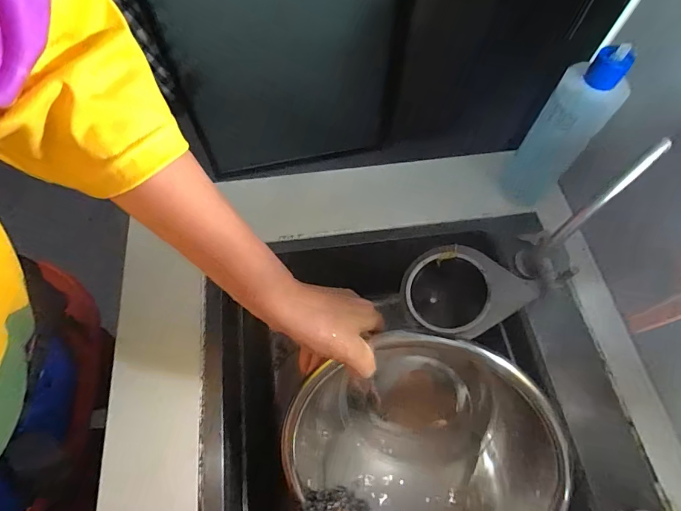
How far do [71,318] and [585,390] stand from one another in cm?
78.7

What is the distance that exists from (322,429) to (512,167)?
442mm

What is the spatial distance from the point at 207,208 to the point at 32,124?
0.361 feet

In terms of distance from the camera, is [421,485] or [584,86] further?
[421,485]

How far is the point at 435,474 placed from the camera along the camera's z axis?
1.422ft

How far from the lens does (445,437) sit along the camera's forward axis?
0.457m

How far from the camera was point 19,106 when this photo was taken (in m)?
0.221

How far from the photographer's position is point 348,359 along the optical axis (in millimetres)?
308

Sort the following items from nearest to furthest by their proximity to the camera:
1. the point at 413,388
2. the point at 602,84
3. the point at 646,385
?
the point at 602,84, the point at 646,385, the point at 413,388

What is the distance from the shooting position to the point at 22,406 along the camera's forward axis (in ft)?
1.120

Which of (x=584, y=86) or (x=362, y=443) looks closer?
(x=584, y=86)

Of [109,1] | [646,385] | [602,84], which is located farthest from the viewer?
[646,385]

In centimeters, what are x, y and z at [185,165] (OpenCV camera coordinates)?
(-11.0, -6.3, 27.1)

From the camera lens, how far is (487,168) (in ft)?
1.843

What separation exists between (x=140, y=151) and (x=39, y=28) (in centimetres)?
7.7

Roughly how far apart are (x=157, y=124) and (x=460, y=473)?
453mm

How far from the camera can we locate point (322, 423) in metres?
0.457

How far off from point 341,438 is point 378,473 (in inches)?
2.22

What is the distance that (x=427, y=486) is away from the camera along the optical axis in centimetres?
42.6

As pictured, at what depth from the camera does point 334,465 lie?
17.13 inches

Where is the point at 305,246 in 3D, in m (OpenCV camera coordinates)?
(-0.047, -0.012, 0.514)

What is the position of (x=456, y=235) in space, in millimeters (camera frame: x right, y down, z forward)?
(159, -28, 523)
